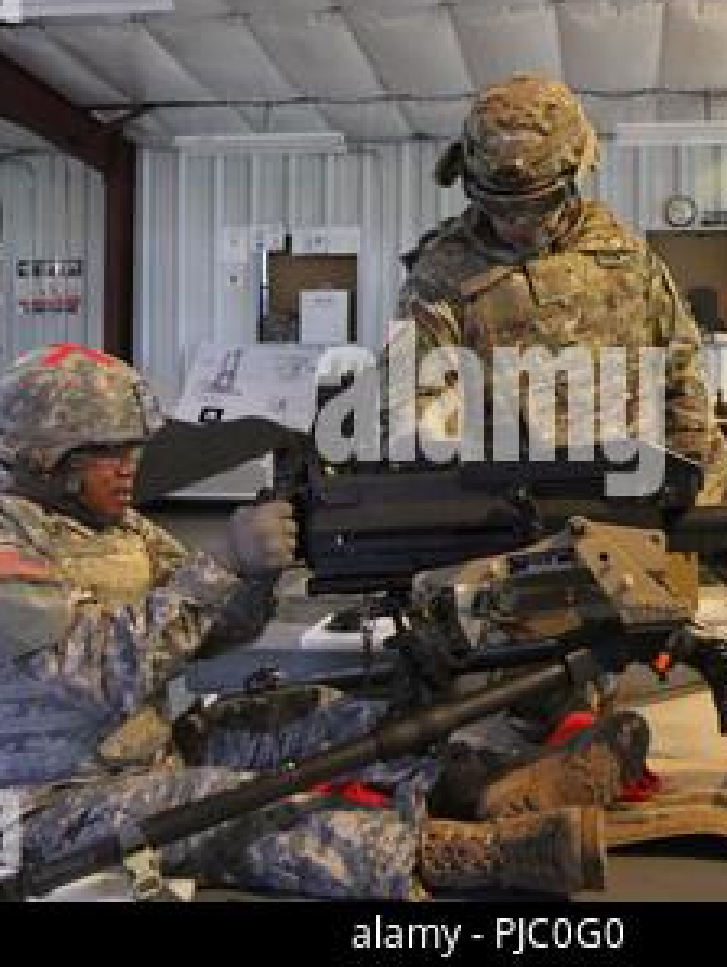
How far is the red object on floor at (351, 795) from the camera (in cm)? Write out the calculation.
Edges: (316, 786), (392, 803)
Actual size: about 12.5 cm
Apparent size = sqrt((392 - 316)^2 + (803 - 786)^2) = 78 px
Focal length: about 1180 px
Distance from the camera = focal length * actual size / apparent size = 1180 * 12.5 / 78 = 189.1 cm
